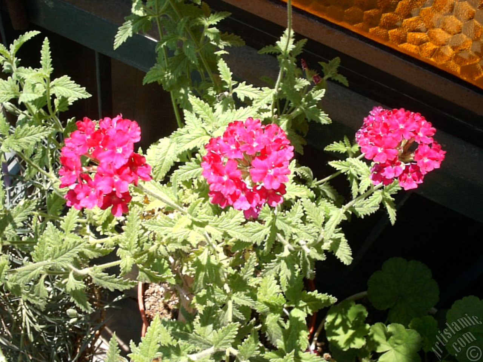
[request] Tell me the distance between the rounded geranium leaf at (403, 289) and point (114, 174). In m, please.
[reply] 0.273
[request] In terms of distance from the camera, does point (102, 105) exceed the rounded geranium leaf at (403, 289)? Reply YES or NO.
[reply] YES
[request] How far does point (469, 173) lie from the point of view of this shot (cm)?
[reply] 55.7
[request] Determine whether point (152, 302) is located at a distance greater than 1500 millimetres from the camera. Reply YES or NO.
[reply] NO
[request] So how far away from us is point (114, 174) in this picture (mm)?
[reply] 435
